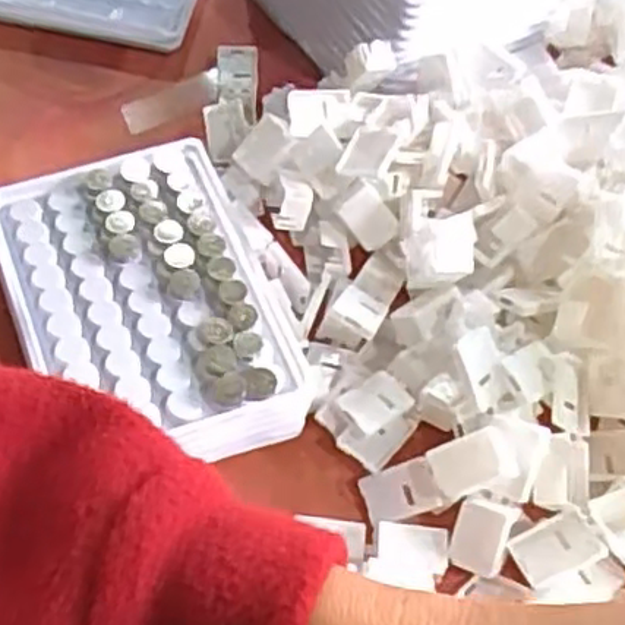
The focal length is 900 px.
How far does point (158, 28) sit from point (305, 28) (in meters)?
0.108

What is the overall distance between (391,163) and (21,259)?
0.509 feet

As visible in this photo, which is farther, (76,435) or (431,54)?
(431,54)

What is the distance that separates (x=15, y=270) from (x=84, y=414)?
0.111 meters

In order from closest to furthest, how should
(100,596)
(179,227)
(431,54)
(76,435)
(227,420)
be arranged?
(100,596) → (76,435) → (227,420) → (179,227) → (431,54)

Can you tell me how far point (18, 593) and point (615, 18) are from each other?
1.272 feet

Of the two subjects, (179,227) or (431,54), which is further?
(431,54)

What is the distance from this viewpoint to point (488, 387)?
33.5 centimetres

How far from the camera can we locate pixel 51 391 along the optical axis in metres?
0.255

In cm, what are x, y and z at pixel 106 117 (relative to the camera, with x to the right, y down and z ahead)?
(-10.0, -9.3, 43.3)

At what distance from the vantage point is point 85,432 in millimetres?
250

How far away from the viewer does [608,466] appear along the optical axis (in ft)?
1.133

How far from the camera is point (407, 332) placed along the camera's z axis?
1.166 feet

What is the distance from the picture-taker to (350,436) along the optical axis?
0.343 m

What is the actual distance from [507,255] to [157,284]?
0.140 meters

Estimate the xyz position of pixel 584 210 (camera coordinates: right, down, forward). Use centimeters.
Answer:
(10.0, -3.7, 36.4)

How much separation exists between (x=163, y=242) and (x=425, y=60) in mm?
149

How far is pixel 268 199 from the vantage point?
1.315 feet

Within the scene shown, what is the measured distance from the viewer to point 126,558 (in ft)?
0.728

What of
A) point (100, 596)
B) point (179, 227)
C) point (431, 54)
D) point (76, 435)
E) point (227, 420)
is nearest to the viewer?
point (100, 596)

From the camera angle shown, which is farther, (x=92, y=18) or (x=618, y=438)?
(x=92, y=18)

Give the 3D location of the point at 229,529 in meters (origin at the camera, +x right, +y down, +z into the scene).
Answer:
(-0.022, 0.057, 0.233)

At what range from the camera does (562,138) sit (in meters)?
0.387
